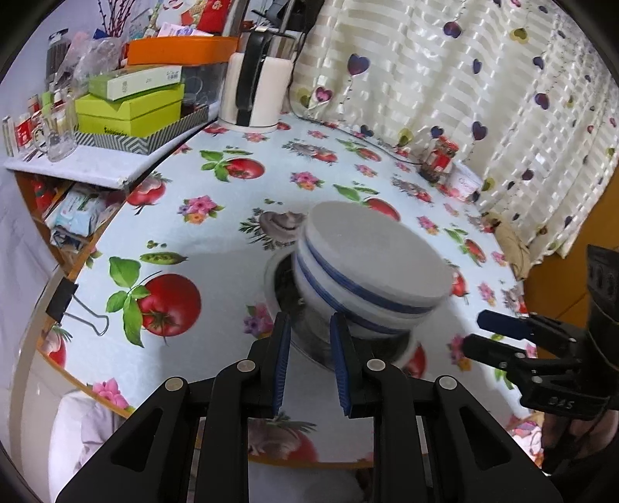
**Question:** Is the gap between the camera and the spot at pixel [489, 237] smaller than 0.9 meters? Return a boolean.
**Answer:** true

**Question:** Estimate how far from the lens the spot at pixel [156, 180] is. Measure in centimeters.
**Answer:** 28.4 centimeters

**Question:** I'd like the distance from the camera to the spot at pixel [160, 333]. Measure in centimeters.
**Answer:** 17.5 centimeters

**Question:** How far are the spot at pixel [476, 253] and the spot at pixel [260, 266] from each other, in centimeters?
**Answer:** 44.3 centimeters

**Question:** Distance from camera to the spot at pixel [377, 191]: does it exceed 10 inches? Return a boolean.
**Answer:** true

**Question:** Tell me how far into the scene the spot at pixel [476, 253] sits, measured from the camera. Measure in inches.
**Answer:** 16.4 inches

